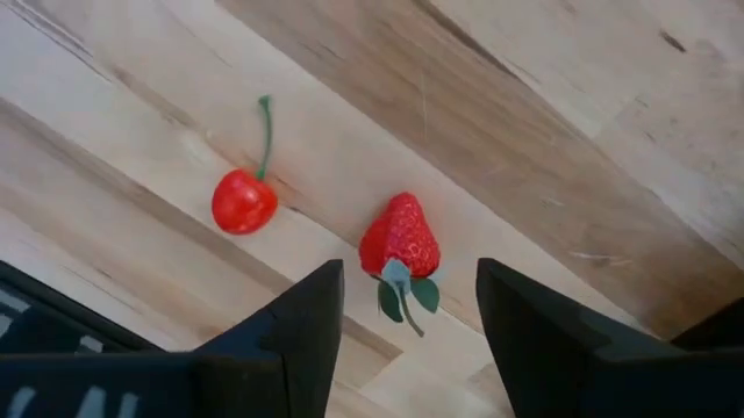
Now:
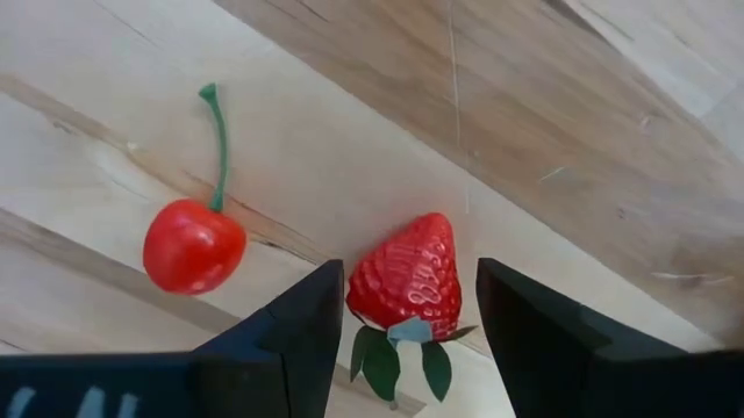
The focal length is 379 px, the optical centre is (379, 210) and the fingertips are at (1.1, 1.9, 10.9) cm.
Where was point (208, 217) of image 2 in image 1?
[254, 183]
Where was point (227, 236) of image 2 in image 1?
[265, 196]
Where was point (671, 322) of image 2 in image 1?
[591, 294]
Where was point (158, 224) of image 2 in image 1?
[222, 185]
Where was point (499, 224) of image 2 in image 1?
[456, 205]
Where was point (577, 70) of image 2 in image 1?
[505, 101]
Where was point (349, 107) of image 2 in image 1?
[355, 116]
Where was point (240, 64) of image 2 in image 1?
[284, 83]
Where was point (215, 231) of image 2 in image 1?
[258, 192]
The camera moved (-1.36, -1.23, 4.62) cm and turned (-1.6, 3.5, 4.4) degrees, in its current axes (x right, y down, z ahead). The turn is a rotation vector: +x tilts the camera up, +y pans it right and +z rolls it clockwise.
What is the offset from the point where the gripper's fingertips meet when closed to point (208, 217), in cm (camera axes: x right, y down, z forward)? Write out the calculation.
Same point in image 1: (254, 183)
Lens distortion: small
With the camera's turn undone = (254, 183) rotated by (1.6, -3.5, -4.4) degrees = (225, 182)
Disparity in y = 182 - 217 = -35 px
Pixels from centre = 182 - 210 = -28 px
Depth = (focal length × move down - pixels from centre × move ahead) / disparity = (379 × (-1.23) - (-28) × 4.62) / (-35) = (-466.17 - (-129.36)) / (-35) = -336.81 / (-35) = 9.6 cm
Right of the camera = (x - centre x) × depth / focal length = (208 - 379) × 9.6 / 379 = -4.3 cm
Down from the camera = (y - centre y) × depth / focal length = (217 - 210) × 9.6 / 379 = 0.2 cm
From the fingertips = (right, down, depth) - fingertips = (-4.3, 0.2, 9.6) - (1.1, 1.9, 10.9) = (-5.4, -1.7, -1.3) cm
Between the fingers? no
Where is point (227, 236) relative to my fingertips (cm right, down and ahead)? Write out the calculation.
Same point in image 1: (265, 196)
Lens distortion: small
With the camera's turn undone = (265, 196) rotated by (1.6, -3.5, -4.4) degrees = (238, 195)
Disparity in y = 195 - 236 = -41 px
Pixels from centre = 195 - 210 = -15 px
Depth = (focal length × move down - pixels from centre × move ahead) / disparity = (379 × (-1.23) - (-15) × 4.62) / (-41) = (-466.17 - (-69.3)) / (-41) = -396.87 / (-41) = 9.7 cm
Right of the camera = (x - centre x) × depth / focal length = (227 - 379) × 9.7 / 379 = -3.9 cm
Down from the camera = (y - centre y) × depth / focal length = (236 - 210) × 9.7 / 379 = 0.7 cm
From the fingertips = (right, down, depth) - fingertips = (-3.9, 0.7, 9.7) - (1.1, 1.9, 10.9) = (-5.0, -1.2, -1.2) cm
Between the fingers? maybe
